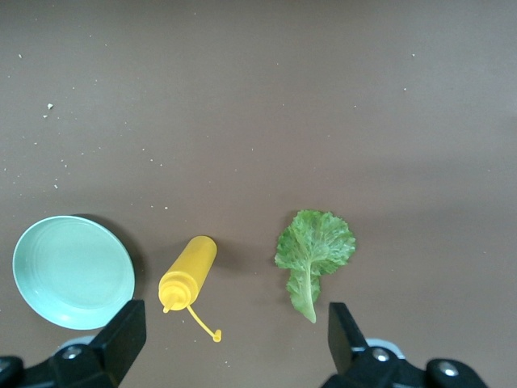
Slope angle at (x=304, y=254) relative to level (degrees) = 16
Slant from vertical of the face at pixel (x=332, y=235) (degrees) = 74
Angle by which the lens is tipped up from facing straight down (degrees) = 13
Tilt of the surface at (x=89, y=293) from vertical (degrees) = 89
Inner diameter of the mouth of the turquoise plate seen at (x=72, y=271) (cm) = 18.1
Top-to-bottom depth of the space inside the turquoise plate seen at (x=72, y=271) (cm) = 2.0
